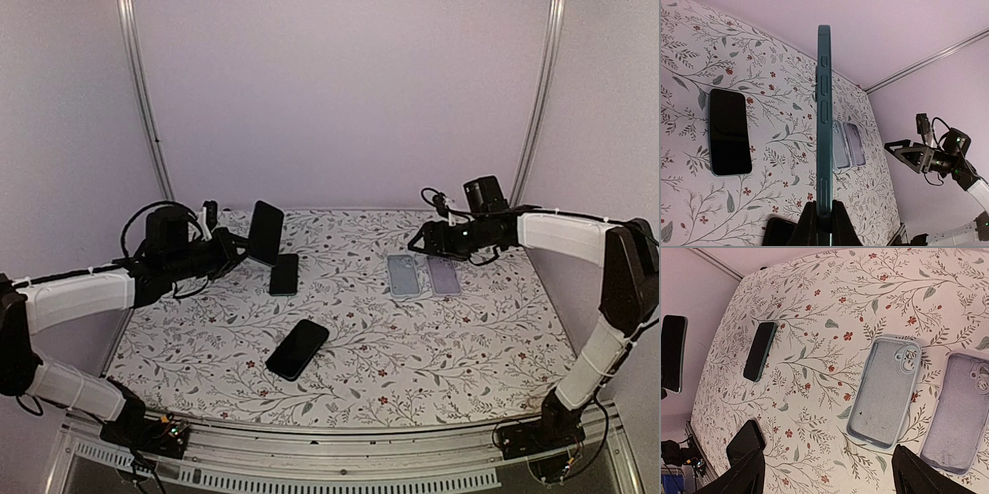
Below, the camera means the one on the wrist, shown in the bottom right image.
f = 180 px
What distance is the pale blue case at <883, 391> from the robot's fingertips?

About 158 mm.

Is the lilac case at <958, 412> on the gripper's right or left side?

Right.

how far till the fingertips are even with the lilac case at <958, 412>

About 69 mm.

